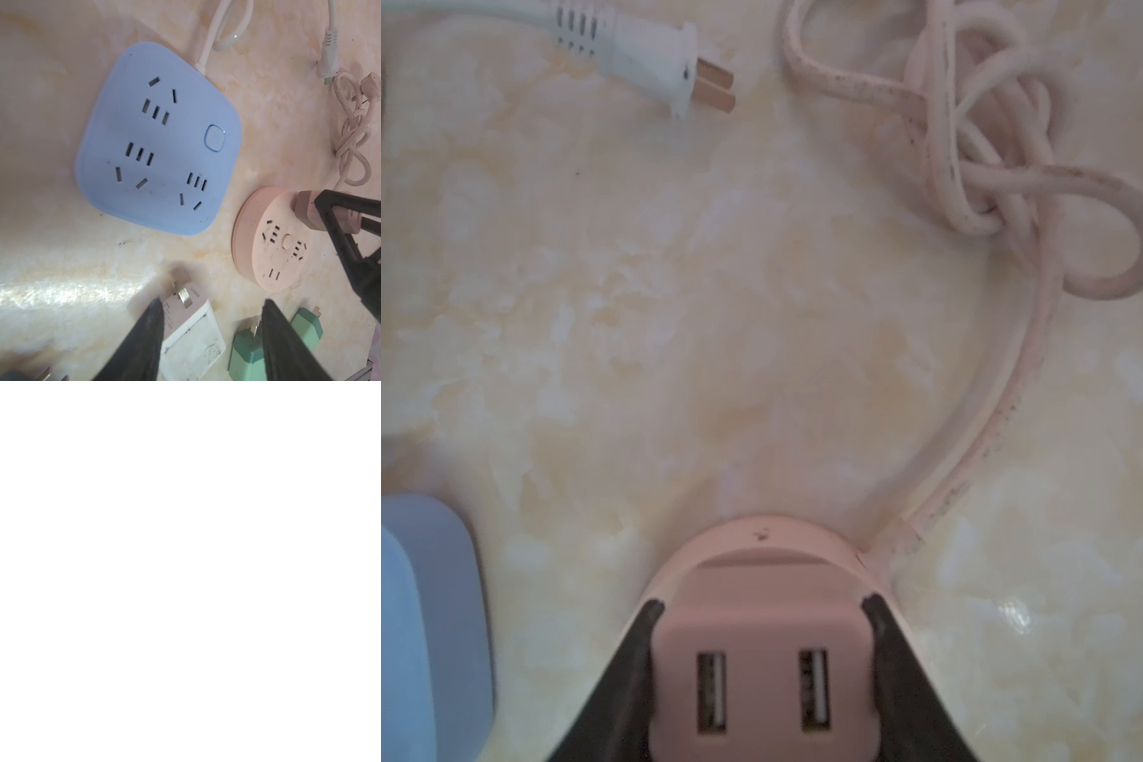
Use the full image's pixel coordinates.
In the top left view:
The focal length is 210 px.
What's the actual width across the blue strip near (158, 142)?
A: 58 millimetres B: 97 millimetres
B
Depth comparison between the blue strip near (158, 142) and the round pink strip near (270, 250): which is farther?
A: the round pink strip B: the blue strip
A
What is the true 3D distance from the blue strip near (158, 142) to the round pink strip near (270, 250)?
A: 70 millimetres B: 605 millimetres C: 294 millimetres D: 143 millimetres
D
